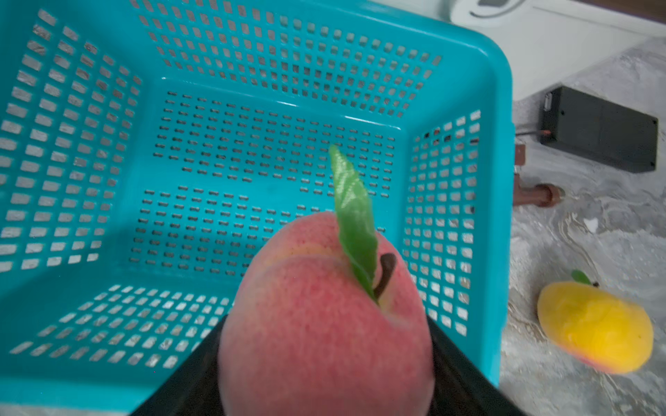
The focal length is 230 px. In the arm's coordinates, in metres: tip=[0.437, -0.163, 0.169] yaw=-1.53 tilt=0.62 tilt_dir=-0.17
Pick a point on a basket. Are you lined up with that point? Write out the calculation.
Basket: pixel (179, 110)
Going straight down, the gripper lands at: (328, 328)
Offset right in the image ≈ -0.133 m
Offset up in the image ≈ 0.154 m
Image right, in the arm's axes = (cos(yaw), sin(yaw)) = (cos(-1.53), sin(-1.53)) = (0.041, -0.999)
Image up, in the arm's axes = (-sin(yaw), cos(yaw)) = (0.999, 0.041)
Move = offset right * image right + offset up * image up = -0.133 * (0.041, -0.999) + 0.154 * (0.999, 0.041) = (0.148, 0.139) m
New position = tip + move = (0.437, -0.163) + (0.148, 0.139) = (0.585, -0.024) m
Distance to move = sqrt(0.148^2 + 0.139^2) = 0.203 m
Lined up (within 0.02 m)? 0.203 >= 0.02, so no
